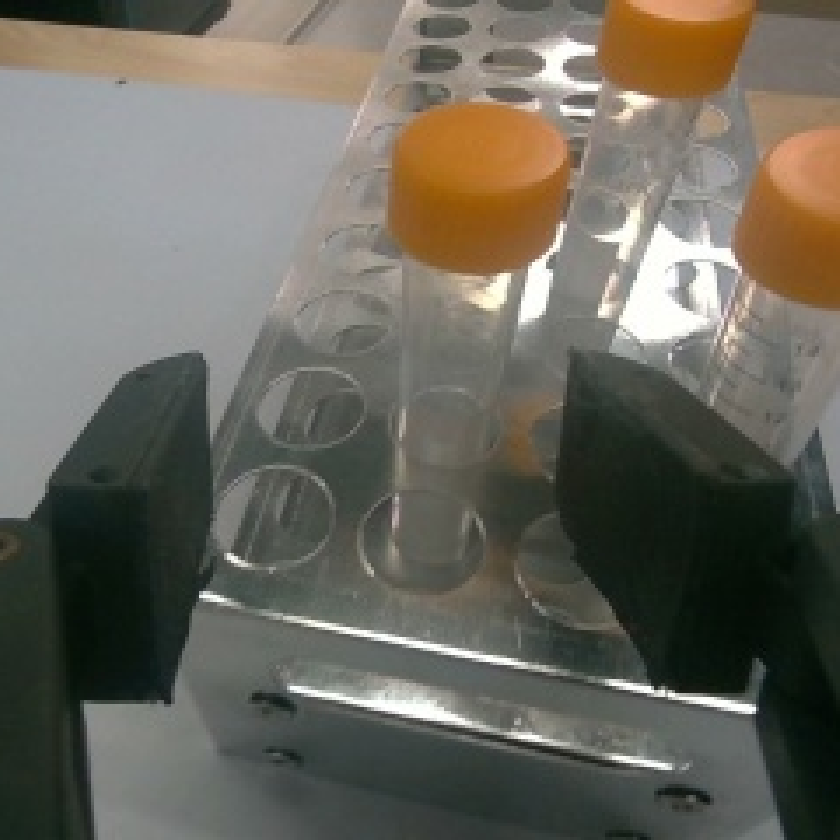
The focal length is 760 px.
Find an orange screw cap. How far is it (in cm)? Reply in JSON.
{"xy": [670, 40], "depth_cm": 10.9}
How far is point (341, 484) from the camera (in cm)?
12.5
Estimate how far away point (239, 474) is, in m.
0.127
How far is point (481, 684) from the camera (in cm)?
11.1
